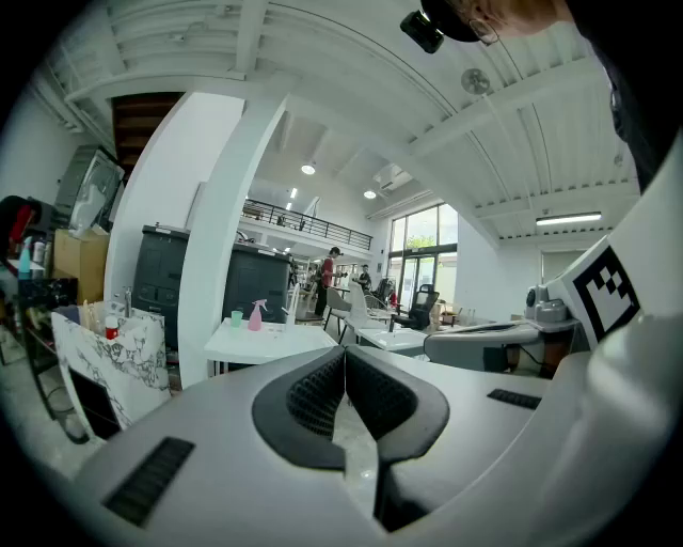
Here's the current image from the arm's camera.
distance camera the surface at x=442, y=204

5.11 m

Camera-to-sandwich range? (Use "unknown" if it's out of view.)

unknown

